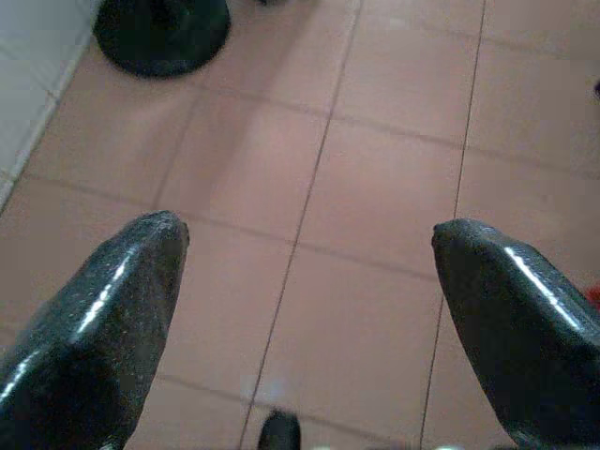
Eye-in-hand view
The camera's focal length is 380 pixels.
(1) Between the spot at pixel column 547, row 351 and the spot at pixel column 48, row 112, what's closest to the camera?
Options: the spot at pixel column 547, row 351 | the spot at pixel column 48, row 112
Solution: the spot at pixel column 547, row 351
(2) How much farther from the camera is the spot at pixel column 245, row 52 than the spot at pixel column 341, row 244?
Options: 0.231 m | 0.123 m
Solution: 0.123 m
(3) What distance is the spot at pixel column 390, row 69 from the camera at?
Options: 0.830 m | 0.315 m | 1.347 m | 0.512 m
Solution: 0.830 m
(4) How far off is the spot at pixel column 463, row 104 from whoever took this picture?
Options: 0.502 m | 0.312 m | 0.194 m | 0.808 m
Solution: 0.808 m
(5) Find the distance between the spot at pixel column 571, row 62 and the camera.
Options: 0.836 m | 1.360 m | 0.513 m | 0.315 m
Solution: 0.836 m
